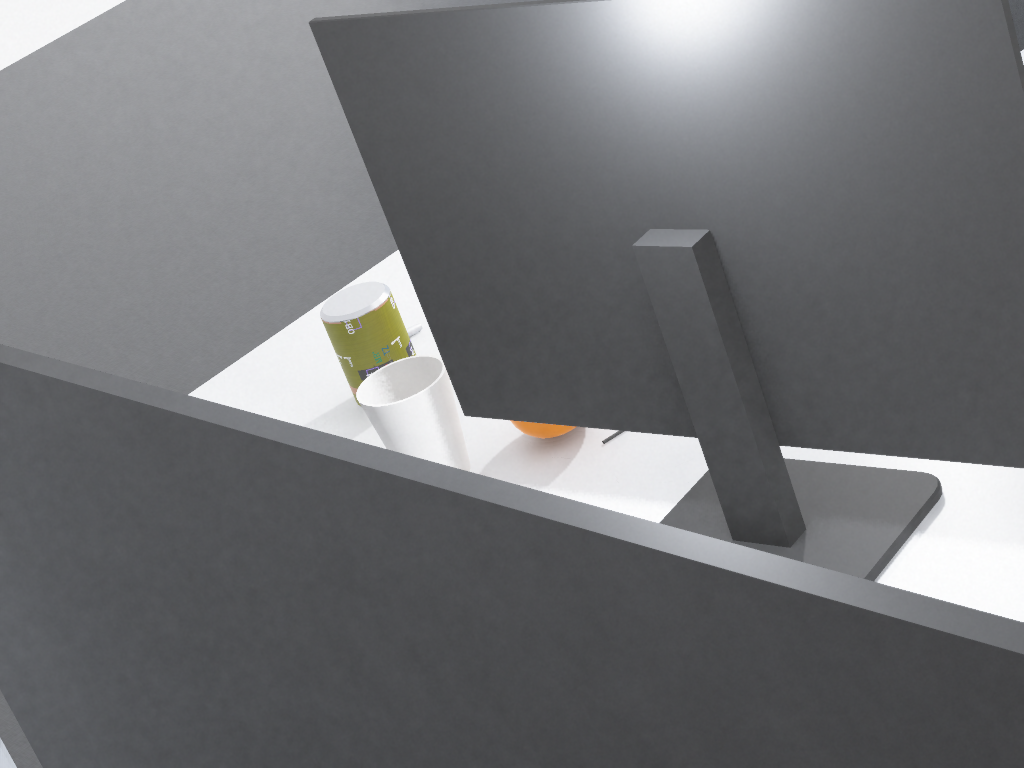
From the viewpoint of this photo, the monitor @ x=717, y=236 is 5.2 ft away.
From the viewpoint of this photo, the can @ x=365, y=330 is 6.9 ft away.
From the viewpoint of this photo, the cup @ x=416, y=410 is 6.3 ft away.
